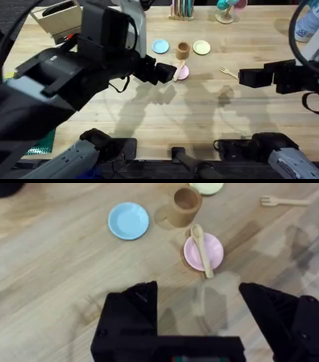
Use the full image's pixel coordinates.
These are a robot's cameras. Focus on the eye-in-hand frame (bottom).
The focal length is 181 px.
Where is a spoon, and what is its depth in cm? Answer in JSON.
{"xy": [202, 250], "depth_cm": 35.1}
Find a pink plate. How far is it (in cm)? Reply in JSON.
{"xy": [214, 252], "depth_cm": 36.0}
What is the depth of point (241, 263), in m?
0.367
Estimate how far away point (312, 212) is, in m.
0.404
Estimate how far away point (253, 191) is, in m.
0.404
